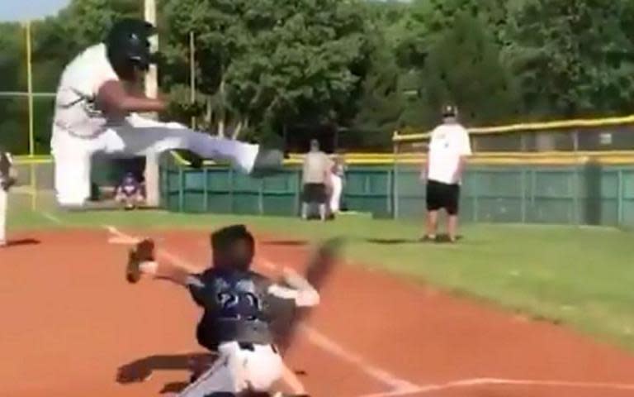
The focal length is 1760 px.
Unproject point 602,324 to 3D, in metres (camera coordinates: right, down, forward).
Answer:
(2.22, 0.98, 13.73)

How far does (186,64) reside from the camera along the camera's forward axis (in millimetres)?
25547

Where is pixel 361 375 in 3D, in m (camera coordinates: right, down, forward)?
(0.29, 1.15, 11.56)

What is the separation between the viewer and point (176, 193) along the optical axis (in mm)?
42812

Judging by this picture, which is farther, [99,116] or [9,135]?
[9,135]

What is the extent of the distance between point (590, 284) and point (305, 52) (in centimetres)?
4591

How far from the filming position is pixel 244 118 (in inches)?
2483

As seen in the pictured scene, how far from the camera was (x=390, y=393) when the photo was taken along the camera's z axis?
35.6 feet

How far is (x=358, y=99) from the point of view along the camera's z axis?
76562 mm

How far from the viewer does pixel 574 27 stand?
6581 centimetres

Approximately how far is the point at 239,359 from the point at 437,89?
6343cm

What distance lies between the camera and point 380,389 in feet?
36.0

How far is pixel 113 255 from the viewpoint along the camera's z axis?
21.7 m

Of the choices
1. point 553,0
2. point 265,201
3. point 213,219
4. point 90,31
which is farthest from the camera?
point 553,0

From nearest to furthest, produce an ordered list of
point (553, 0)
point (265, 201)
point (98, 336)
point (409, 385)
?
1. point (409, 385)
2. point (98, 336)
3. point (265, 201)
4. point (553, 0)

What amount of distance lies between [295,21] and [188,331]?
4214 cm

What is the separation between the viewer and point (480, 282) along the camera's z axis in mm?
16750

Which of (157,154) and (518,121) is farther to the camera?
(518,121)

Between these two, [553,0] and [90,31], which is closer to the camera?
[90,31]

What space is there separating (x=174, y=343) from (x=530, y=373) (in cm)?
286

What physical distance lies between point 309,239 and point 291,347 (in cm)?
1227

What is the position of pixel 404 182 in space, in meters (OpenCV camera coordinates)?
(1.75, -0.32, 35.03)

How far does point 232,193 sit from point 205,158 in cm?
3186
